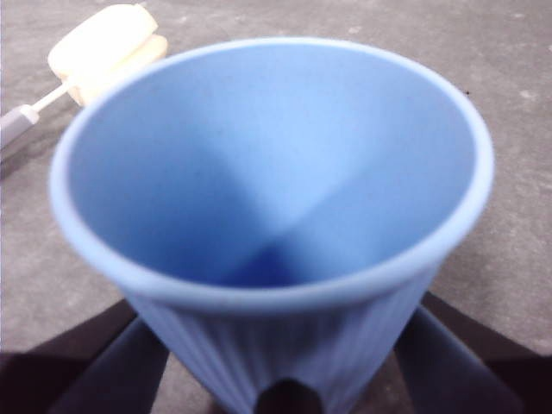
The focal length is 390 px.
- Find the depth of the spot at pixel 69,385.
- 7.1 cm
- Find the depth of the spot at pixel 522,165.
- 20.9 cm
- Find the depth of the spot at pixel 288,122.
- 11.0 cm
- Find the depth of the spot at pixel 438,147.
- 7.9 cm
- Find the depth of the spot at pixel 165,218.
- 10.2 cm
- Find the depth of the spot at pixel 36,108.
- 25.4 cm
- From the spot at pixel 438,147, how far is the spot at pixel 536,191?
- 15.1 cm
